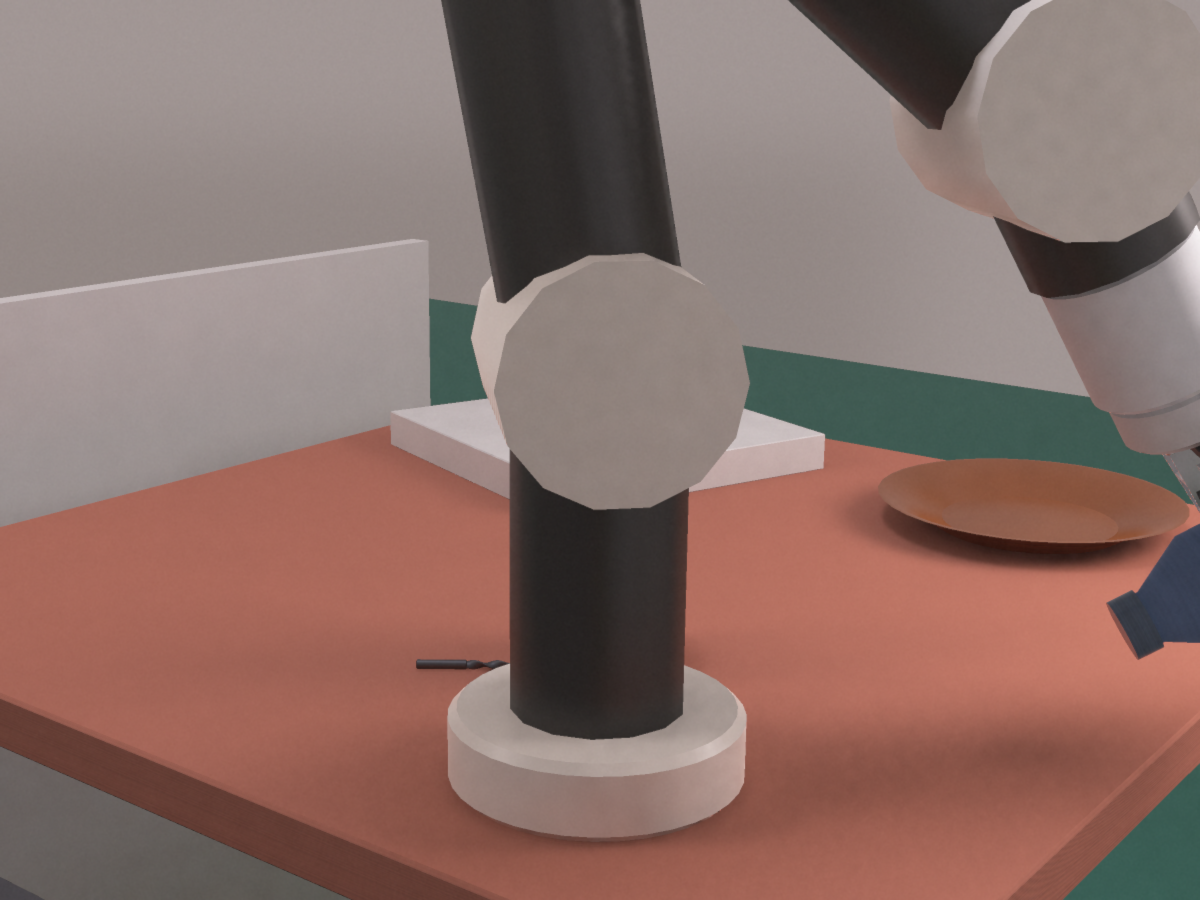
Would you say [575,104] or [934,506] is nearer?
[575,104]

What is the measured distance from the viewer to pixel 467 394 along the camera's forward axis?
17.788 feet

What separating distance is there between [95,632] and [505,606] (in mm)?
226

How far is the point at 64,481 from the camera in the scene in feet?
4.364

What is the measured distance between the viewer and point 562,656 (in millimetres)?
722

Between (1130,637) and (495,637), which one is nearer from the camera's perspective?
(1130,637)

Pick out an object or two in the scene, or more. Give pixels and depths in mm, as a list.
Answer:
- plate (1033, 504): 1192 mm

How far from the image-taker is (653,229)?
68.8 cm

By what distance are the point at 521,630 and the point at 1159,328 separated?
0.972ft

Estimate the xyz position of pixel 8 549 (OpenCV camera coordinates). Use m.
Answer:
(-0.369, 0.062, 1.079)

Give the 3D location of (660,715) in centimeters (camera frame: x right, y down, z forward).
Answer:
(2.6, 11.3, 73.7)

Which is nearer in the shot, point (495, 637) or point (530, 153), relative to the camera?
point (530, 153)

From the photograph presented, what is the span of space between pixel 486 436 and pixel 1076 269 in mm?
615

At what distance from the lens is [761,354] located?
6.098 m

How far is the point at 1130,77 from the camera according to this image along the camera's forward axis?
2.211ft

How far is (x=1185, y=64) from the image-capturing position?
2.217 feet

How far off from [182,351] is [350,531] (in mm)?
354

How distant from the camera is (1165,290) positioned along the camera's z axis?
28.31 inches
